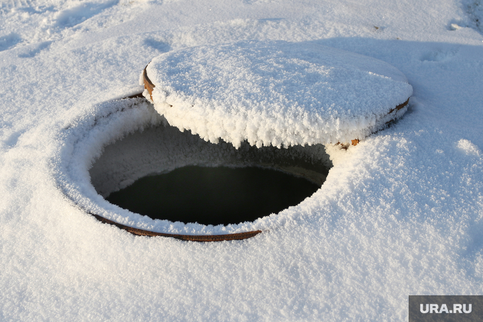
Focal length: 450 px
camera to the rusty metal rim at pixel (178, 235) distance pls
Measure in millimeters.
1029 mm

